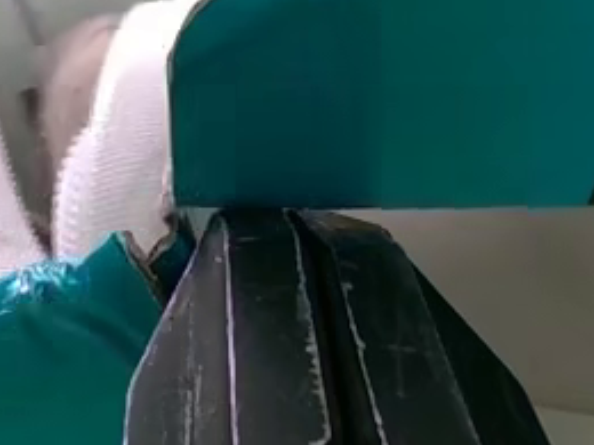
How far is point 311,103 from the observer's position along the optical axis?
0.083 metres

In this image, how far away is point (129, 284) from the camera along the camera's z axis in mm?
102

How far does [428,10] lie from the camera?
76 millimetres

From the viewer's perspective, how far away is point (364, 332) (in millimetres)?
71

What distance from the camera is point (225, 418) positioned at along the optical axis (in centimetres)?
6.3

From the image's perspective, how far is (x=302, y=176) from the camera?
0.088 metres

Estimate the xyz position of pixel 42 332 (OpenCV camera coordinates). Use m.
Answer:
(-0.029, 0.012, 0.101)

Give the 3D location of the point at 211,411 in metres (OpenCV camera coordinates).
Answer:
(-0.006, 0.013, 0.064)

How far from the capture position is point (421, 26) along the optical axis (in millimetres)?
77

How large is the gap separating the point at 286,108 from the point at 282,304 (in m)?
0.021

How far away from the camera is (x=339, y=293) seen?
7.4 cm

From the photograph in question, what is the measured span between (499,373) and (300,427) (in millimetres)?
19

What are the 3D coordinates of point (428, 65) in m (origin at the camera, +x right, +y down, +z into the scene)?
(0.011, -0.014, 0.080)

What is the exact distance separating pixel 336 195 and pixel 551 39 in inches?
0.98

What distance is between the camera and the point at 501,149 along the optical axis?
8.4 cm

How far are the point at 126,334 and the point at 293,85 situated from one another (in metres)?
0.037
